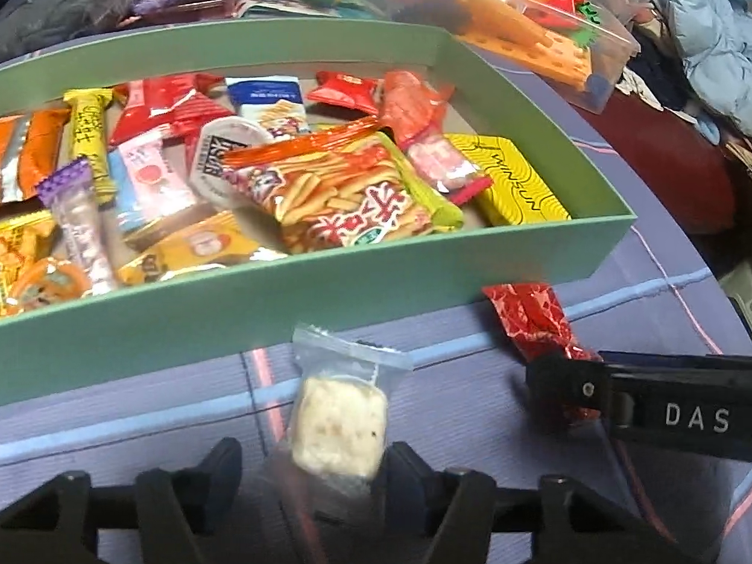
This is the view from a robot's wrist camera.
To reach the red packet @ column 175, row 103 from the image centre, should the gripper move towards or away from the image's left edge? towards
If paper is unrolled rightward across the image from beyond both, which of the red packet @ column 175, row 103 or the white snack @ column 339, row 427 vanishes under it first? the red packet
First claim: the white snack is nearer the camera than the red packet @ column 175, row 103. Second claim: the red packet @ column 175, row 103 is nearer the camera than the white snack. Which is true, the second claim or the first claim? the first claim
